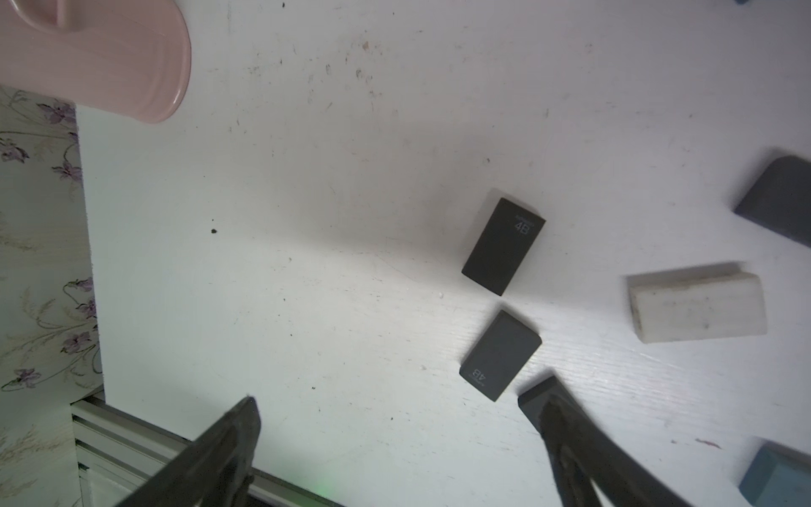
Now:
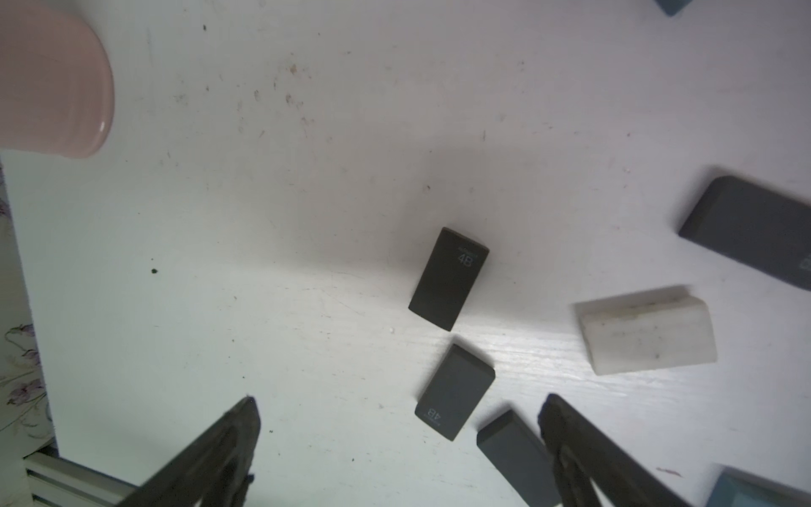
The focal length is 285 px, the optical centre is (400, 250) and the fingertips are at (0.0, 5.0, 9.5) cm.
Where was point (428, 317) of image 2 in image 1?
[481, 282]
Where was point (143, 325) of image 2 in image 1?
[196, 283]
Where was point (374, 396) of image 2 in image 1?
[418, 357]
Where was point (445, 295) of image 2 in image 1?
[498, 263]
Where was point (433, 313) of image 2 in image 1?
[485, 279]
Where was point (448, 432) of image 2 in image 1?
[491, 393]
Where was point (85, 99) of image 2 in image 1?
[167, 67]
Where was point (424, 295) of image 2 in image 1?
[478, 261]
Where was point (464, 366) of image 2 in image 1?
[511, 331]
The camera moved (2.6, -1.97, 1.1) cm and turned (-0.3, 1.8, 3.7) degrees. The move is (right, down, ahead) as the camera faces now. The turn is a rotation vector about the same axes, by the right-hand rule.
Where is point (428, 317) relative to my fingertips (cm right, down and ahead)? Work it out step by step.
Same point in image 1: (481, 282)
Lens distortion: small
Corrected for the turn = (481, 282) rotated by (0.3, -1.8, -3.7) degrees = (473, 275)
Disparity in x = 473 - 428 = 45 px
Pixels from centre = 473 - 400 = 73 px
Depth = (focal length * move right - pixels from centre * move ahead) / disparity = (285 * 2.6 - 73 * 1.1) / 45 = (741 - 80.3) / 45 = 660.7 / 45 = 14.7 cm
Right of the camera: about 1.4 cm
Down from the camera: about 3.2 cm
From the fingertips = (right, down, depth) - fingertips = (1.4, 3.2, 14.7) - (0.0, 5.0, 9.5) = (1.4, -1.8, 5.2) cm
If I closed now, would that point be between the fingertips? no
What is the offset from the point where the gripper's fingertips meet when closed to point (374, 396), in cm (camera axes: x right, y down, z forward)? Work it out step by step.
Same point in image 1: (418, 357)
Lens distortion: small
Corrected for the turn = (418, 357) rotated by (0.3, -1.8, -3.7) degrees = (416, 354)
Disparity in x = 416 - 374 = 42 px
Pixels from centre = 416 - 400 = 16 px
Depth = (focal length * move right - pixels from centre * move ahead) / disparity = (285 * 2.6 - 16 * 1.1) / 42 = (741 - 17.6) / 42 = 723.4 / 42 = 17.2 cm
Right of the camera: about -1.6 cm
Down from the camera: about 8.2 cm
From the fingertips = (right, down, depth) - fingertips = (-1.6, 8.2, 17.2) - (0.0, 5.0, 9.5) = (-1.6, 3.2, 7.7) cm
If I closed now, would that point be between the fingertips? no
